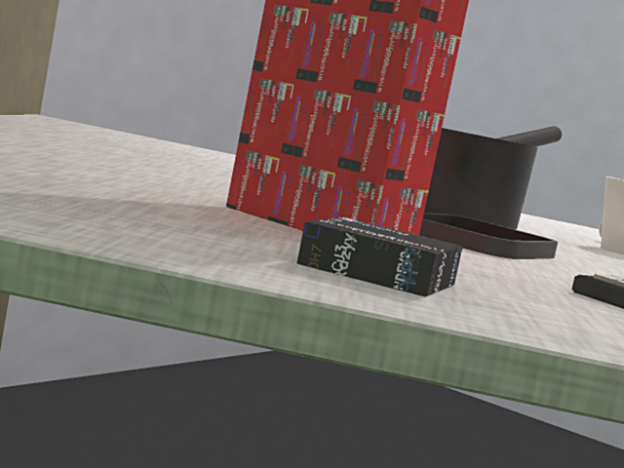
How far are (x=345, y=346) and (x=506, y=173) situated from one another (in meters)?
0.67

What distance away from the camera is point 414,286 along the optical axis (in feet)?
2.15

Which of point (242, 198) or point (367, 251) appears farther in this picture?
point (242, 198)

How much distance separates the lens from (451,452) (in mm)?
3619

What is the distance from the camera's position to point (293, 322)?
0.57 meters

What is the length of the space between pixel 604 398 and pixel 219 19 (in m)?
3.35

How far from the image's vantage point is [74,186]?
2.754 feet

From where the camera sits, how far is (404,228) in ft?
2.73

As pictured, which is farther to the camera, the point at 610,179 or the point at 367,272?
the point at 610,179

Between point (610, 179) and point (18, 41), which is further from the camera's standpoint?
point (18, 41)

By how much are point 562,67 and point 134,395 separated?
6.670 ft

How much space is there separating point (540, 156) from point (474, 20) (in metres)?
0.62

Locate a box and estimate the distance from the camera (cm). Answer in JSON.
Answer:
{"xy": [379, 255], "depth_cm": 66.2}

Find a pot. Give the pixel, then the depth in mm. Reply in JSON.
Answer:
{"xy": [485, 175], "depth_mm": 1195}

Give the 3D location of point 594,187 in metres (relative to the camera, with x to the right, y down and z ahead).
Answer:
(1.061, -0.174, 4.160)

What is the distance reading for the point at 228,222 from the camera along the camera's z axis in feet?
2.66

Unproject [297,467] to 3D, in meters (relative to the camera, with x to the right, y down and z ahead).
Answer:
(-0.041, 0.671, 3.180)

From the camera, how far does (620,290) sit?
0.78 meters

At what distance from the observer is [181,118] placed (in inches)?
147.28
